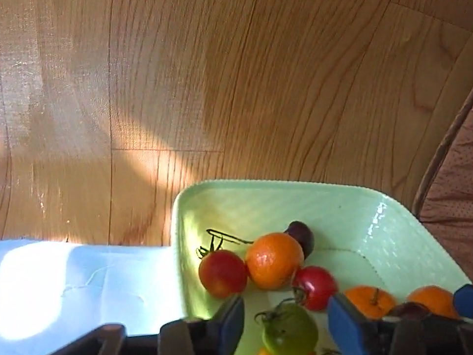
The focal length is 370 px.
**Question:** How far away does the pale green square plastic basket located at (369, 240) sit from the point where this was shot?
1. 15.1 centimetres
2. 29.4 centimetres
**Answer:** 2.

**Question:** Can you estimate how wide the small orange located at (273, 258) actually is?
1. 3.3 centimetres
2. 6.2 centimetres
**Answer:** 1.

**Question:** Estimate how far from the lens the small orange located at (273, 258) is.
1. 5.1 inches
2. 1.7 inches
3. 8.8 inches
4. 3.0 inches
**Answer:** 3.

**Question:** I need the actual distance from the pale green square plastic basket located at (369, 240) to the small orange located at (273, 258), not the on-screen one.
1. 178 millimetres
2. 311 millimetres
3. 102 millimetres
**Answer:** 3.

